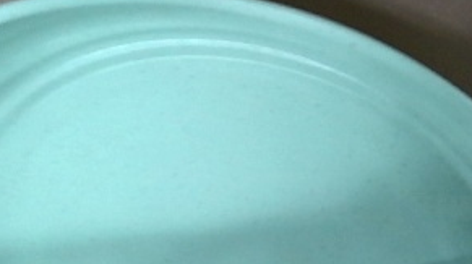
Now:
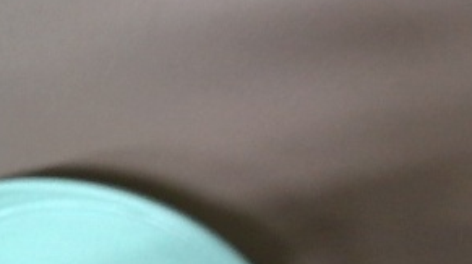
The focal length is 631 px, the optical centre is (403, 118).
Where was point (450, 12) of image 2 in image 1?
out of view
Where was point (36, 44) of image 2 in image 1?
out of view
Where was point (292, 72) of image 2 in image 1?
out of view
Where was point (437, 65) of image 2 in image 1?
out of view
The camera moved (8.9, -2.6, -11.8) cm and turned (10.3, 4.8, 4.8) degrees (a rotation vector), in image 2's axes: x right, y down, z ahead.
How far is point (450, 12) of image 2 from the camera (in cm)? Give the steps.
Match in image 1: out of view, so can't triangulate
Estimated depth ≈ 24.8 cm
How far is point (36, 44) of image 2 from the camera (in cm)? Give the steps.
Match in image 1: out of view, so can't triangulate
Estimated depth ≈ 24.1 cm
